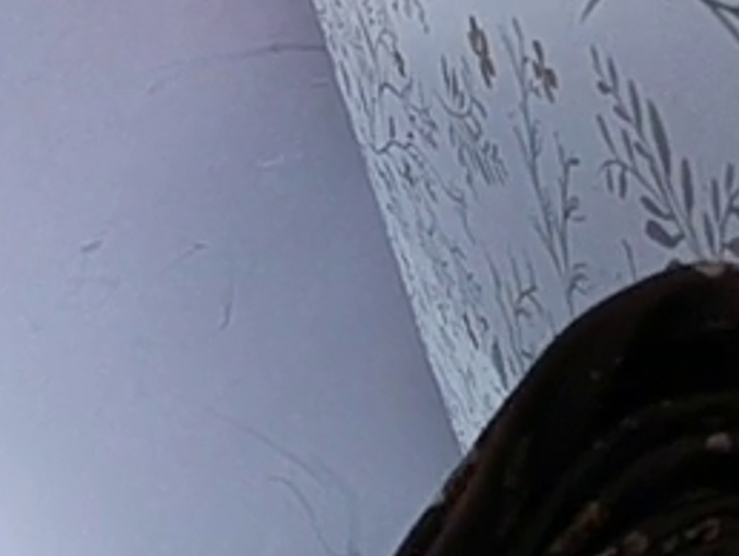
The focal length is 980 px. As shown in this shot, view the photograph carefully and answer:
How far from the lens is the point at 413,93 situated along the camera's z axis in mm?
345

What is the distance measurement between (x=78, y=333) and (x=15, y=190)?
0.372 feet

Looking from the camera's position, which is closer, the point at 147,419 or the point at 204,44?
the point at 204,44

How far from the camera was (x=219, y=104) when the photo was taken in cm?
67.2

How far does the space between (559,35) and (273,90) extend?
0.526 meters

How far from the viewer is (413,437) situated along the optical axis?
30.04 inches

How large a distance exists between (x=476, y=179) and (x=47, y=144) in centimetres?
46.2

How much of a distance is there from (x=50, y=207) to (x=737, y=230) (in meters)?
0.617

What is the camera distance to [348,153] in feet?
2.273

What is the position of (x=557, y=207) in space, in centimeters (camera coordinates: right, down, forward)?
(4.0, -1.5, 20.8)

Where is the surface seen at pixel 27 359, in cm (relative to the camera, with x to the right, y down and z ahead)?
(-25.4, 5.4, 69.6)

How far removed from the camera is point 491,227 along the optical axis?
0.953ft

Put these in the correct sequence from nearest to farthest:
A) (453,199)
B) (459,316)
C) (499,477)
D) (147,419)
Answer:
(499,477)
(453,199)
(459,316)
(147,419)

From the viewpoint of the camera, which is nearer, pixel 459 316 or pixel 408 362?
pixel 459 316

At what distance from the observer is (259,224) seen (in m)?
0.699

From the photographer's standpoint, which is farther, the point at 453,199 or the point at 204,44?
the point at 204,44

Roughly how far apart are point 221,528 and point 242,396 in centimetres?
11.3

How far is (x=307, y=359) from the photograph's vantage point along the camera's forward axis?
73.2cm

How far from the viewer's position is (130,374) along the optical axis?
2.335 ft

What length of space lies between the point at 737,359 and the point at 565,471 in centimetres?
2.1

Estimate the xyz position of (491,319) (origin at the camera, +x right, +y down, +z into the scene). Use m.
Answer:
(0.044, 0.015, 0.351)

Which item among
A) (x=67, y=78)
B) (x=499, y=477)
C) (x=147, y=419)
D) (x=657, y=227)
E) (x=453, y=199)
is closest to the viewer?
(x=499, y=477)

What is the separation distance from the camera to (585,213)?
0.188m
